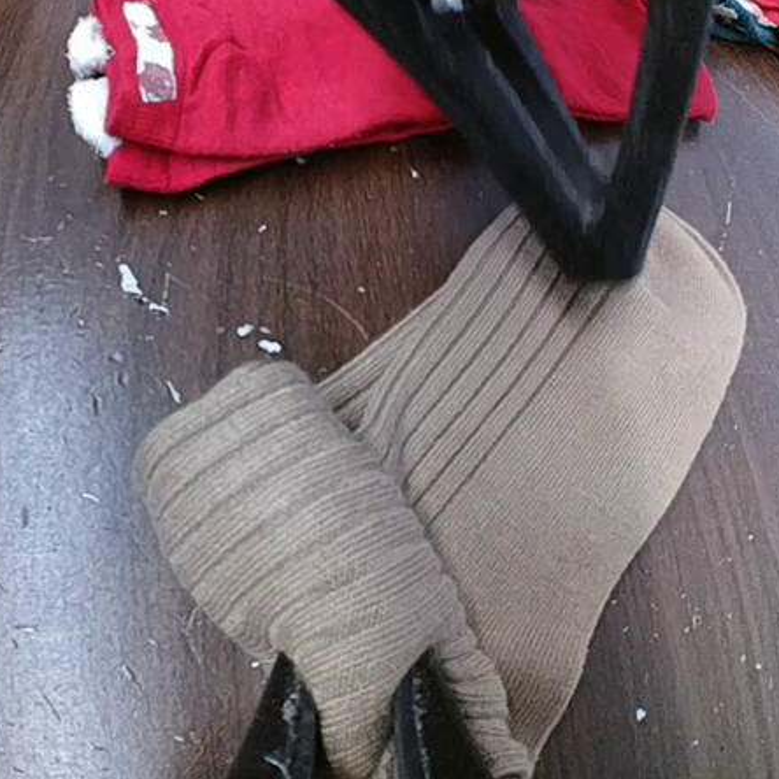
Input: How far is the plain tan-brown ribbed knit sock at <534, 413> from the end effector fingertips (centimeters)? Tell me briefly.
Output: 7 centimeters away.
Input: You're trying to reach the red sock at <237, 71>. Move left or right? Answer in a sentence.
Output: For the red sock at <237, 71>, it's left.
Input: Along the direction of approach, how far does the red sock at <237, 71> lie ahead of the tips (centimeters)? Tell me briefly.
Output: 9 centimeters in the pointing direction.
Input: In the end effector's frame, where vertically is the red sock at <237, 71> compared with the gripper's line of pointing (centimeters)? Answer in a sentence.
Output: That's 10 centimeters up, gripper frame.
